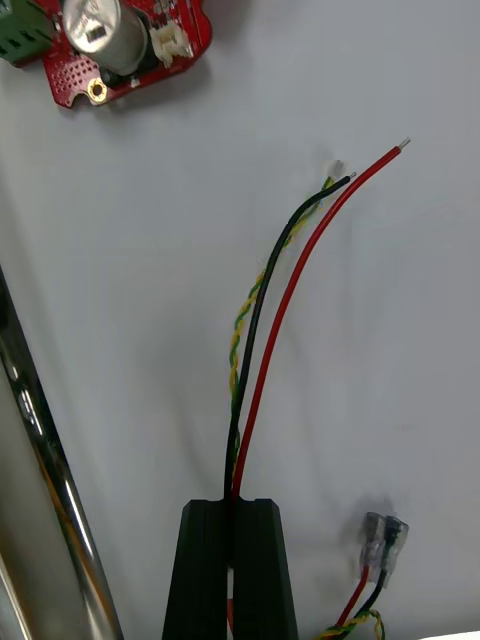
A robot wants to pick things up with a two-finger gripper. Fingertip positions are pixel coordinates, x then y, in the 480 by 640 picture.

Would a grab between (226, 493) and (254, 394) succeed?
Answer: Yes

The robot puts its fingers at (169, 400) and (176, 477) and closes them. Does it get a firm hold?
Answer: No

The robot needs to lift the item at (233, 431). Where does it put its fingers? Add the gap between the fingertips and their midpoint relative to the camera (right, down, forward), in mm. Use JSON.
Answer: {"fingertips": [[232, 488], [242, 397]], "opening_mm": 34, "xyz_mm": [2, 43, 136]}

